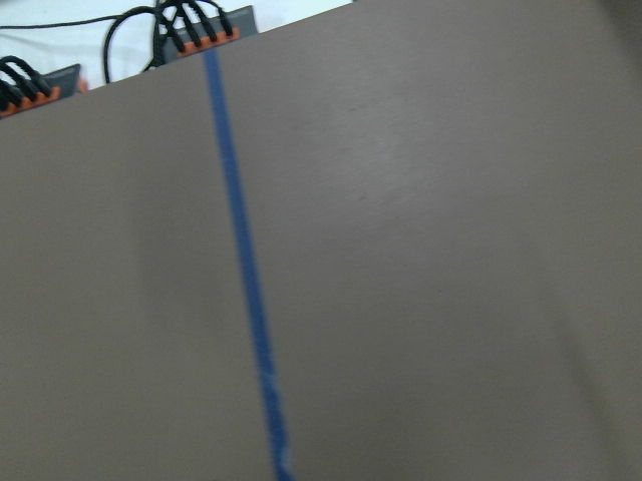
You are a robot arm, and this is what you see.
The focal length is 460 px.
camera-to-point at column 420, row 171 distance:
27 centimeters
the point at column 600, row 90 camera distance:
27 centimeters
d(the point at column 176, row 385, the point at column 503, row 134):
24 centimeters
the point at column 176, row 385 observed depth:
26 centimeters
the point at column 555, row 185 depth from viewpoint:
26 centimeters
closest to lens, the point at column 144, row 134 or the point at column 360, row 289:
the point at column 360, row 289
